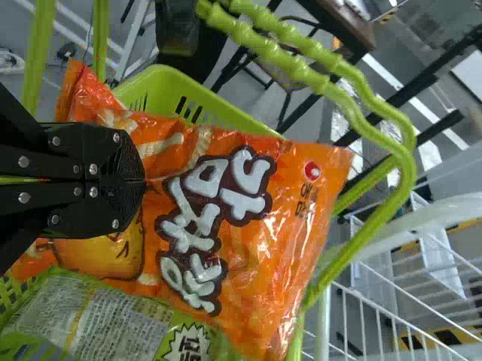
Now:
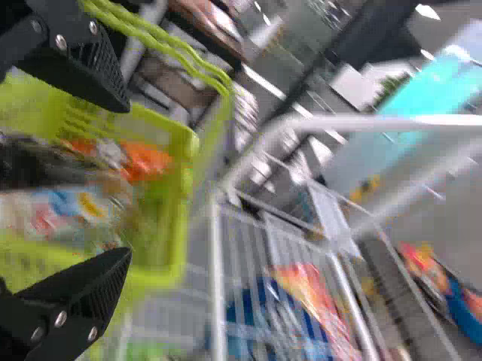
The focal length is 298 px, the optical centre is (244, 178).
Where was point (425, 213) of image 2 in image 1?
out of view
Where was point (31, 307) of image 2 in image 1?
on the gripper
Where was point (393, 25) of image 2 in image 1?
out of view
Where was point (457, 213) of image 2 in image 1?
out of view
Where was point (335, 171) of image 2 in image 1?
[448, 182]
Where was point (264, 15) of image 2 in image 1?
out of view
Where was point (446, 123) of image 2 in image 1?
out of view
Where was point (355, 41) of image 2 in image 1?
out of view
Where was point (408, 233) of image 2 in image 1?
out of view
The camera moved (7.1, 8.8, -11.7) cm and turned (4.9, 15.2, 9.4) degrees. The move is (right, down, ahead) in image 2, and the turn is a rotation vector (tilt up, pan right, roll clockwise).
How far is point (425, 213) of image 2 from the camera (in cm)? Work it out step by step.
In image 1: out of view, so can't triangulate
Estimated depth ≈ 152.6 cm
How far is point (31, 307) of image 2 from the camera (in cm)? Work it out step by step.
In image 1: it moves with the camera, so can't triangulate
Estimated depth ≈ 9.1 cm
